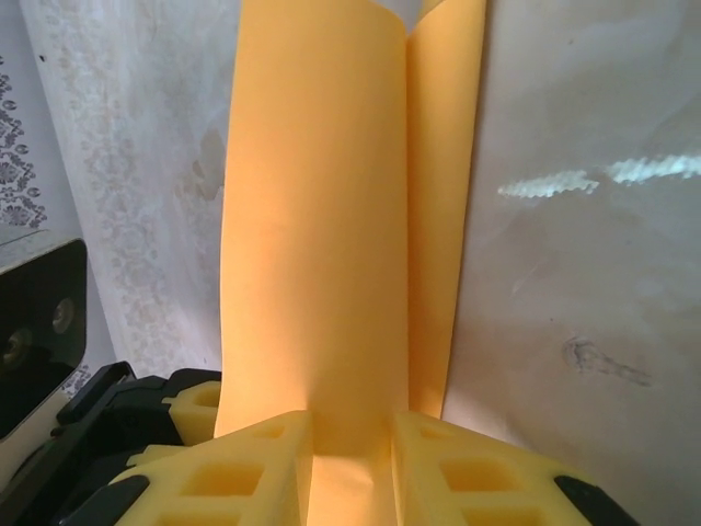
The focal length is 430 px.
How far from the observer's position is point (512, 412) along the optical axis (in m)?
0.09

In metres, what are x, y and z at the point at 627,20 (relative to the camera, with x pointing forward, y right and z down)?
(0.059, 0.038, -0.034)

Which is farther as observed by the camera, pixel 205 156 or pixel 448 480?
pixel 205 156

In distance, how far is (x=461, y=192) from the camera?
8.6cm

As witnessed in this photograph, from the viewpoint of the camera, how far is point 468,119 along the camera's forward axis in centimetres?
8.1

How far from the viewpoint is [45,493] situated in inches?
4.13

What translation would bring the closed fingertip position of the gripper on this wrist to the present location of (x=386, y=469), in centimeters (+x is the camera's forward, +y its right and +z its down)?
(0.7, 0.8, 1.2)

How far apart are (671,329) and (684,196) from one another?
0.02 meters

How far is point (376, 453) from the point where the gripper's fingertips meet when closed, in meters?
0.01

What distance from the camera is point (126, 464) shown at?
11.2 centimetres

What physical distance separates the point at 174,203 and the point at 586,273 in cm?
21.2

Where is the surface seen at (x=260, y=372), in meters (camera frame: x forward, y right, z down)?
(0.105, -0.022, 0.025)

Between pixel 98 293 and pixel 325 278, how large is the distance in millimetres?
643

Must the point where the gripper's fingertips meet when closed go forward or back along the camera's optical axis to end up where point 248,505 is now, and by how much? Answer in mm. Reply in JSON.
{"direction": "back", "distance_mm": 36}

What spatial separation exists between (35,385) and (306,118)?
8.9 centimetres

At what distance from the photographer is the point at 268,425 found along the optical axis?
0.08m

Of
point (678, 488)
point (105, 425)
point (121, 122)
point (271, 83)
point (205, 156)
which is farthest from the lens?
point (121, 122)

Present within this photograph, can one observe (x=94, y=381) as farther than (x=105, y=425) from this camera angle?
Yes

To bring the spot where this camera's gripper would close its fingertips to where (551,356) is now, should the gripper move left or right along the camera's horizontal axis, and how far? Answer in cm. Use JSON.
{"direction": "right", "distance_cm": 3.6}

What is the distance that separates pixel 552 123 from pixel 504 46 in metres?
0.02

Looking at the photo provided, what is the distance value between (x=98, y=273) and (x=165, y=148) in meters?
0.39

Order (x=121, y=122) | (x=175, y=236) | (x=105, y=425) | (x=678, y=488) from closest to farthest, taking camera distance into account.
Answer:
(x=678, y=488)
(x=105, y=425)
(x=175, y=236)
(x=121, y=122)

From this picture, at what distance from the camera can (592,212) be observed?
6.8 centimetres

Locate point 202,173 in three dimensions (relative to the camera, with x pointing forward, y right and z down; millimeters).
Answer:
(191, -66, -42)

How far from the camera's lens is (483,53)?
3.00 inches

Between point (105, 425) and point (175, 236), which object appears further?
point (175, 236)

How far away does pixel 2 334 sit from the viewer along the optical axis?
87mm
